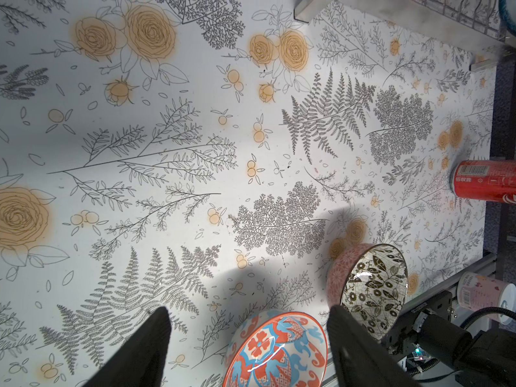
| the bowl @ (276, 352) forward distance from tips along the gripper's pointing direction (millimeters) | 90 |
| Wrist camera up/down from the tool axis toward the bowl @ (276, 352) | down |
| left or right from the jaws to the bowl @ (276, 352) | right |
